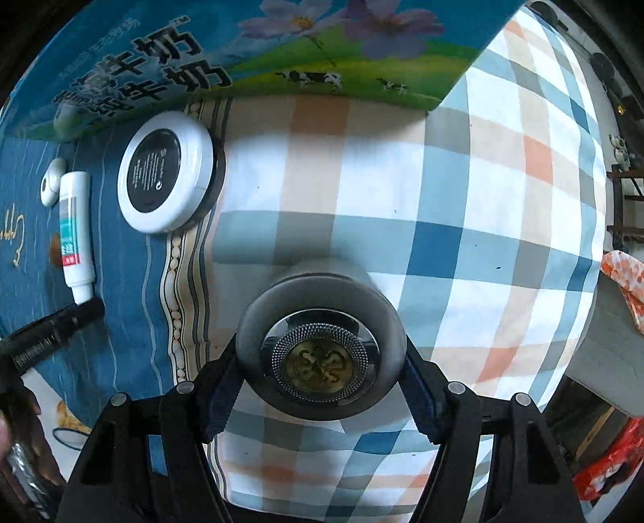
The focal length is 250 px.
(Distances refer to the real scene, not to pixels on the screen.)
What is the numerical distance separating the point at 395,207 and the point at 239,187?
8.2 cm

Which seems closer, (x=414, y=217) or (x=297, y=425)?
(x=414, y=217)

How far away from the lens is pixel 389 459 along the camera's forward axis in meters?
0.154

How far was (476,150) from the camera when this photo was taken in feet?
0.349

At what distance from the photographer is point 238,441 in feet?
0.530

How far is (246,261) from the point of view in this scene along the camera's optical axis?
13.0 cm

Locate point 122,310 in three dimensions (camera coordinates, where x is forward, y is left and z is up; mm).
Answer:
(145, 152, -29)

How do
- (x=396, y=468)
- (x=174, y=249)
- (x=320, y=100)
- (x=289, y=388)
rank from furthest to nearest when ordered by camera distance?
(x=396, y=468)
(x=174, y=249)
(x=320, y=100)
(x=289, y=388)

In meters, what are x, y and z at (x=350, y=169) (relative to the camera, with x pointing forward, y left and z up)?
(0.116, -0.015, 0.052)

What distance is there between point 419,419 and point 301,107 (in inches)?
6.02

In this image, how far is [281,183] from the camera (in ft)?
0.394

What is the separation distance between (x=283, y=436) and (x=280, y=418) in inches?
0.81

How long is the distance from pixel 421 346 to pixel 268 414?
0.367ft

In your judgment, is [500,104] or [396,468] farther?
[396,468]

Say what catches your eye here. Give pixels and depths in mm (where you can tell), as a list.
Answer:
- round silver tin [320,314]: 84 mm
- black lid [165,177]
- plaid cloth [463,201]: 113 mm

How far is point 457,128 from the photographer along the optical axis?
10.5 cm

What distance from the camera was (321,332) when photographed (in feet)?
0.274

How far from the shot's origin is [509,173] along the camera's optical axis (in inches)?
4.18
